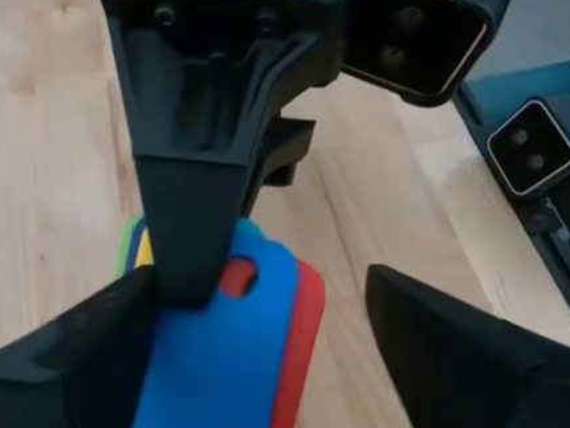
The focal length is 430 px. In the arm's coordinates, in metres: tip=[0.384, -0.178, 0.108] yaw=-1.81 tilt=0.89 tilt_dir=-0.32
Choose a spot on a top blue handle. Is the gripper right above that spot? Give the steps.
Top blue handle: pixel (239, 325)
Spot straight below the gripper: (261, 291)
Offset right in the image ≈ -0.007 m
Offset up in the image ≈ -0.012 m
Image right, in the arm's axes = (cos(yaw), sin(yaw)) = (cos(-1.81), sin(-1.81)) = (-0.237, -0.972)
Image up, in the arm's axes = (-sin(yaw), cos(yaw)) = (0.972, -0.237)
Move = offset right × image right + offset up × image up = -0.007 × (-0.237, -0.972) + (-0.012) × (0.972, -0.237) = (-0.010, 0.010) m
Target = tip + move = (0.384, -0.178) + (-0.010, 0.010) = (0.374, -0.168) m
Distance to move = √((-0.010)² + 0.010²) = 0.014 m
Lined up (within 0.02 m)? 0.014 < 0.02, so yes
